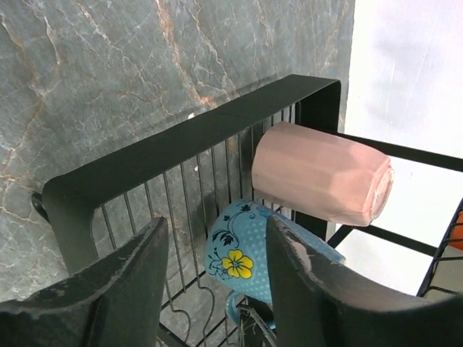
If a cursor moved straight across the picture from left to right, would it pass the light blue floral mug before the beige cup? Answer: Yes.
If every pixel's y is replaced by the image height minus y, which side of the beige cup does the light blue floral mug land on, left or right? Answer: Left.
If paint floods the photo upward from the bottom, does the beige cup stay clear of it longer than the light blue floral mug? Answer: Yes.
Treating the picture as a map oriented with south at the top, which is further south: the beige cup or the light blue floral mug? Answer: The beige cup.
